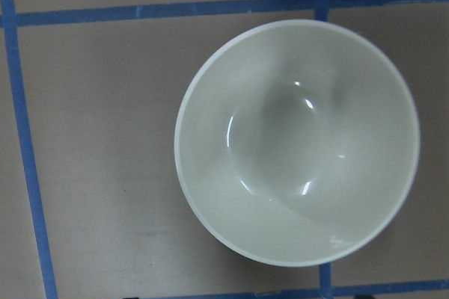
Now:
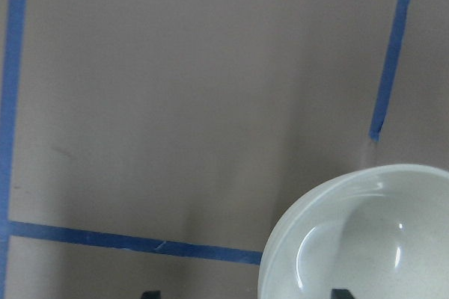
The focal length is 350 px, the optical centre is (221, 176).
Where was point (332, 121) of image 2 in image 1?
out of view
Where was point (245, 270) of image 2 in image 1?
out of view
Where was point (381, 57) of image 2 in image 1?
out of view
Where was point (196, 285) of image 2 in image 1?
out of view
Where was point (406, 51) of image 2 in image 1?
out of view
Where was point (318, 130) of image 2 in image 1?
out of view
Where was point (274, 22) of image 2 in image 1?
out of view
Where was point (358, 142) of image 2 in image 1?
out of view
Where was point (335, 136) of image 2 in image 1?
out of view
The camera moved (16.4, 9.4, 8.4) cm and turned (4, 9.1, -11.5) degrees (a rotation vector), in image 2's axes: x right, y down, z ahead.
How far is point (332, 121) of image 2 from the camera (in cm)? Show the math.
Same point in image 1: out of view, so can't triangulate
Depth by eye ≈ 24.7 cm
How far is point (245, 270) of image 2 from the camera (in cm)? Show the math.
Same point in image 1: out of view, so can't triangulate
Depth by eye ≈ 26.1 cm
